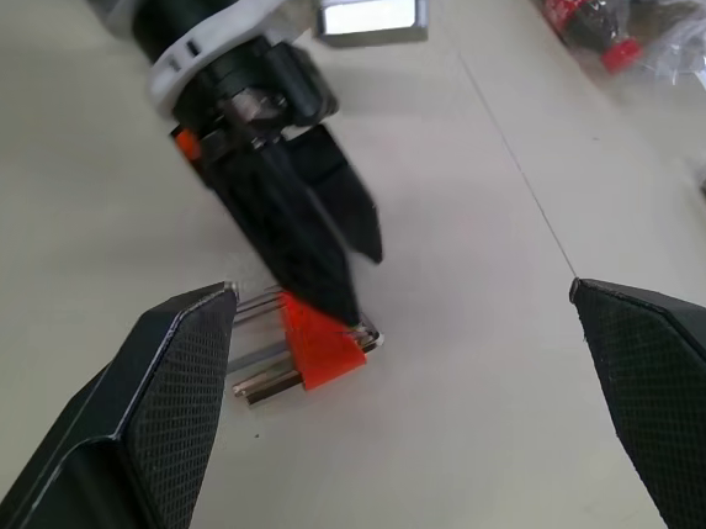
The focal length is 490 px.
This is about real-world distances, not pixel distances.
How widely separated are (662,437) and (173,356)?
0.246 ft

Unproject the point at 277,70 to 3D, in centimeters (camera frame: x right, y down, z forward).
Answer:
(-2.6, -6.7, 16.9)

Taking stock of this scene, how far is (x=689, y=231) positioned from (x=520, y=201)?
0.19 meters

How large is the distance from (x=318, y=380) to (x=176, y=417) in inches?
5.66

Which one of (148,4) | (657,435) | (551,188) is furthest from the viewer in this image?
(551,188)

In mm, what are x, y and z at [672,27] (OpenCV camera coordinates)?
(278, -206, 432)

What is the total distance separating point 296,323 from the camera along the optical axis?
0.22m

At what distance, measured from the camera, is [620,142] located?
1.425ft

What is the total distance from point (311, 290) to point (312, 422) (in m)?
0.07

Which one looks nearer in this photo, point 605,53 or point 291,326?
point 291,326

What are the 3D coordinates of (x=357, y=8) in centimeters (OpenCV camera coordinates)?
(0.2, -9.4, 17.9)

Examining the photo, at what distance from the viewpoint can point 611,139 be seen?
430mm

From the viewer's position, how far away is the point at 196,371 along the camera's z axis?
7.8 cm

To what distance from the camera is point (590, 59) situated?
0.48 metres

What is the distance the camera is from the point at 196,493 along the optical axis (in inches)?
2.99

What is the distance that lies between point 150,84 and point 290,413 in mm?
144

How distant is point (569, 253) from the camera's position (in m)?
0.36

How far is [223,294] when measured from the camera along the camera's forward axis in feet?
0.31

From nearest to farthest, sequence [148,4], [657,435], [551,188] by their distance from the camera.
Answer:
[657,435]
[148,4]
[551,188]

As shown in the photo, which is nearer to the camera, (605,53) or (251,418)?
(251,418)

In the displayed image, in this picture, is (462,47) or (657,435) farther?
(462,47)

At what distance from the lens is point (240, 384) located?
0.21 metres

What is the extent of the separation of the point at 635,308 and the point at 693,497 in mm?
28
